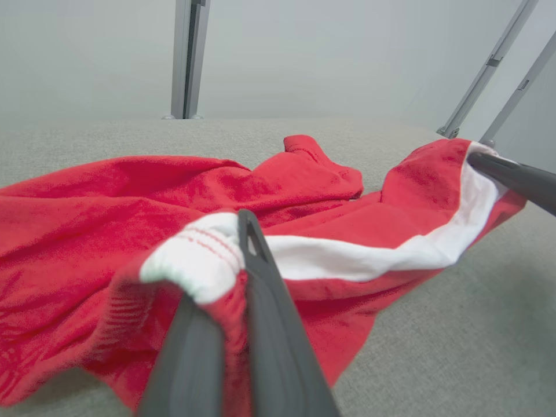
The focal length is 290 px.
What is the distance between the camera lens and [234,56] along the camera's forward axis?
61.3 cm

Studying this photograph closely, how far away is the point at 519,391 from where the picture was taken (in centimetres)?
18.1

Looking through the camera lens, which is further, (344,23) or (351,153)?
(344,23)

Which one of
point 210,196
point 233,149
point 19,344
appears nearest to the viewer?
point 19,344

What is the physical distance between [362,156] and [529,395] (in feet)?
0.852

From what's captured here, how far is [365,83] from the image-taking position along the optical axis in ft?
2.776

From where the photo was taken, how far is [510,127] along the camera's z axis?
1107 mm

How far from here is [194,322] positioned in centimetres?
6.1

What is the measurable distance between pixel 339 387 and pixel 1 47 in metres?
0.660

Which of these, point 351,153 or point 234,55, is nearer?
point 351,153

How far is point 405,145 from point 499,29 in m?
0.899

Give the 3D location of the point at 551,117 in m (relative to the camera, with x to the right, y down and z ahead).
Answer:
(0.936, -0.312, 1.042)

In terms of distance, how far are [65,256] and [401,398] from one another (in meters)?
0.187

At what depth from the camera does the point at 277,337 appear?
6.1 centimetres

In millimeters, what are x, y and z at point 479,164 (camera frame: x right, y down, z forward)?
(154, -34, 233)

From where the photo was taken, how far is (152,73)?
0.548 meters

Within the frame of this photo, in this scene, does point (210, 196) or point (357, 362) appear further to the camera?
point (210, 196)

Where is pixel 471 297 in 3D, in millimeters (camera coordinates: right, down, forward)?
(142, 66, 227)

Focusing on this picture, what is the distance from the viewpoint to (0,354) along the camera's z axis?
0.334ft

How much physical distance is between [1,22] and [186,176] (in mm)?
504

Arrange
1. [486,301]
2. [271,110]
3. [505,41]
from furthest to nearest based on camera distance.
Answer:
[505,41] > [271,110] > [486,301]

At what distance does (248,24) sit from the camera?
58.2 cm

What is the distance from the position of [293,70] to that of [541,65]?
0.892m
